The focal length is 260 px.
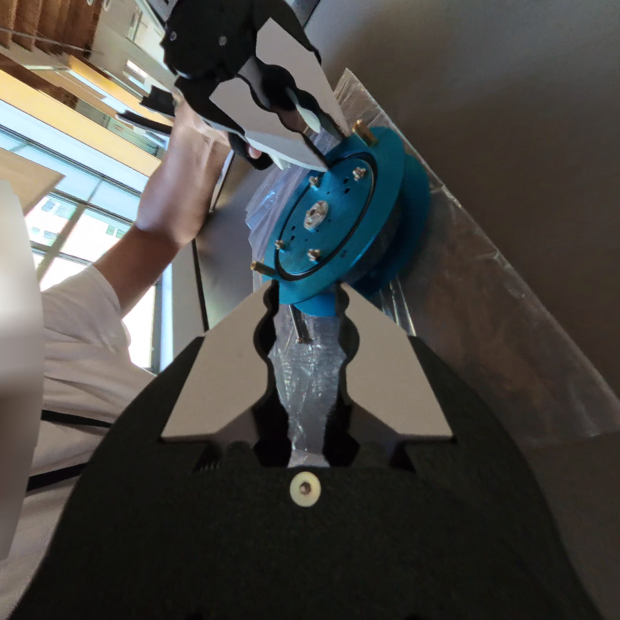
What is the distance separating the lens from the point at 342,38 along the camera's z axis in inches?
10.51

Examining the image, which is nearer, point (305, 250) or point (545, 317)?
point (545, 317)

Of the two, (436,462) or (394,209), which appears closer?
(436,462)

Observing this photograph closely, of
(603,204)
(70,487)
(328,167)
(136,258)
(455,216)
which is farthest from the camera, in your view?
(136,258)

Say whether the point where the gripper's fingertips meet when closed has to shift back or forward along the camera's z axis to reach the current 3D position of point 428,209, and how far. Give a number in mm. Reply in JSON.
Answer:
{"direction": "back", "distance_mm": 24}

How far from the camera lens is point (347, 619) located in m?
0.036

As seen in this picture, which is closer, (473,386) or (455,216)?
(473,386)

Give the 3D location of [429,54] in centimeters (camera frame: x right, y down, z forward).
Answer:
(7.8, -16.7, 17.0)

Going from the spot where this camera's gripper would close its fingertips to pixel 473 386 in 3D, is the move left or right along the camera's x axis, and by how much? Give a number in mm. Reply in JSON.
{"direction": "right", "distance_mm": 65}

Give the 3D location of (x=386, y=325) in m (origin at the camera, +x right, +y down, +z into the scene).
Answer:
(0.029, 0.006, 0.099)

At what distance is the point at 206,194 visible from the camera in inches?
15.99

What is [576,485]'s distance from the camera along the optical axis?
0.077 meters

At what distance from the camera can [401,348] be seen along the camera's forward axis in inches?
3.46

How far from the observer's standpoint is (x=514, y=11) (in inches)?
5.25

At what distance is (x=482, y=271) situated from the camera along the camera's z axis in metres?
0.112

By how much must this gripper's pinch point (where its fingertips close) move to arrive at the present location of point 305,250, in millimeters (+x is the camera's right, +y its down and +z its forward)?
(-2, -20, 3)

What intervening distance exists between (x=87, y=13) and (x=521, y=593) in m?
8.141

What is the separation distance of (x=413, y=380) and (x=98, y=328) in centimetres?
45.5

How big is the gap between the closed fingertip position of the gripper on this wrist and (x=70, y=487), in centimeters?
35.6

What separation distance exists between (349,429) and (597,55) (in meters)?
0.170

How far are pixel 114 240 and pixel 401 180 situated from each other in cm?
405.0

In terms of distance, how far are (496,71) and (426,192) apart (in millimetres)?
72

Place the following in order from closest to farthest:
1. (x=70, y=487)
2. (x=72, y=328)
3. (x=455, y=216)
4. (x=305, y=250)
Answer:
(x=455, y=216) < (x=305, y=250) < (x=70, y=487) < (x=72, y=328)

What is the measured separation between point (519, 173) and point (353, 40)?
249 mm

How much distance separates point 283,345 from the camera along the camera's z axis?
0.660 ft

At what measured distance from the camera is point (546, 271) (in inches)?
3.77

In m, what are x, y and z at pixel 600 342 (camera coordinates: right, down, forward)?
(0.091, 0.010, 0.081)
